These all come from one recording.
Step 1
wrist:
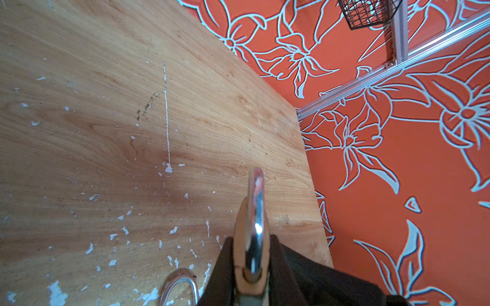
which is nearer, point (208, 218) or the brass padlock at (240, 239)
The brass padlock at (240, 239)

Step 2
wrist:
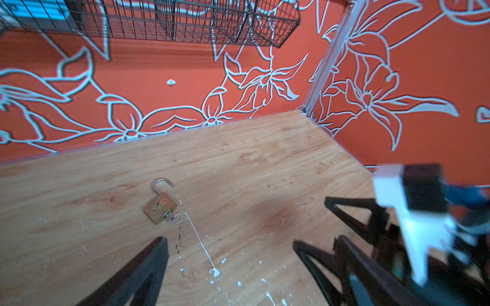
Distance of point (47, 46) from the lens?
Approx. 306 mm

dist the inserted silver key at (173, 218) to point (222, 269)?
Approx. 131 mm

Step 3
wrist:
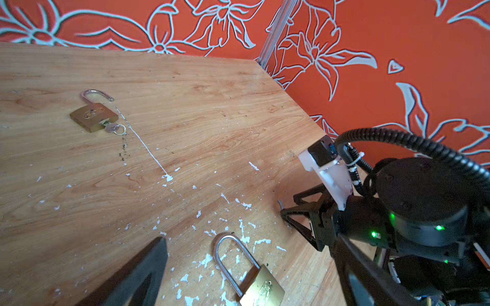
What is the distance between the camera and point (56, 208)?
Approx. 209 mm

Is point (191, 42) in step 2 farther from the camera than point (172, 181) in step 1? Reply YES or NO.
YES

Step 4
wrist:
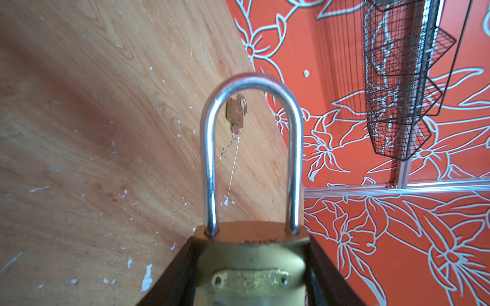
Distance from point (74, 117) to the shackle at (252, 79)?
Approx. 150 mm

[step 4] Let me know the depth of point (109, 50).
Approx. 163 mm

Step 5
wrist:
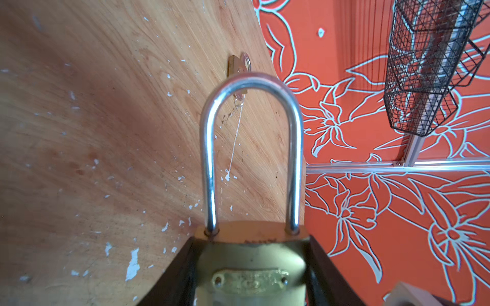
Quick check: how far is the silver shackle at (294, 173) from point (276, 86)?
Approx. 36 mm

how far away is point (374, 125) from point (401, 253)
Approx. 414 mm

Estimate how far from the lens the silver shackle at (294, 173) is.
Approx. 78 mm

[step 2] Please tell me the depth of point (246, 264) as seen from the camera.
Approx. 317 mm

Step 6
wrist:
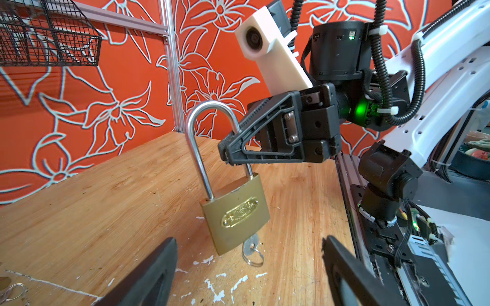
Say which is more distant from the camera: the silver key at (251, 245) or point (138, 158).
Point (138, 158)

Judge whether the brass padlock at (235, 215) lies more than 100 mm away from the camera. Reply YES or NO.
YES

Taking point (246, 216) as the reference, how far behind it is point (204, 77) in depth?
Approx. 598 mm

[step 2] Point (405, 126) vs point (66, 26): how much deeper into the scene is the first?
Approx. 325 mm

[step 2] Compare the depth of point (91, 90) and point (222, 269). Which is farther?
Point (91, 90)

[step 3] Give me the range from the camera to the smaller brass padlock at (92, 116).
Approx. 281 mm

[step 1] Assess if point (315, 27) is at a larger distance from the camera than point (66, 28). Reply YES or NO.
YES

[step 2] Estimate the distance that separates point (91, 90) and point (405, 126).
Approx. 844 mm

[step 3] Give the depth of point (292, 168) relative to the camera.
Approx. 433 mm

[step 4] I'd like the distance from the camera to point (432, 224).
Approx. 622 mm

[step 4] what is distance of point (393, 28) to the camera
Approx. 391 mm

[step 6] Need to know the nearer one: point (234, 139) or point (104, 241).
Point (234, 139)

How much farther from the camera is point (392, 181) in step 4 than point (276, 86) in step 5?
662 mm

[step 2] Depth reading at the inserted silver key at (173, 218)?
Approx. 345 mm

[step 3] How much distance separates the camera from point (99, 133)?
Approx. 284 mm

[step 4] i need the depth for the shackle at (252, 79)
Approx. 71 mm

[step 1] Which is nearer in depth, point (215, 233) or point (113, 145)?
Point (113, 145)

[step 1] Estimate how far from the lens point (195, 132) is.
Approx. 299 mm

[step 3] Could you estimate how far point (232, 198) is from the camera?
Approx. 315 mm

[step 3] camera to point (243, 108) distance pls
Approx. 506 mm

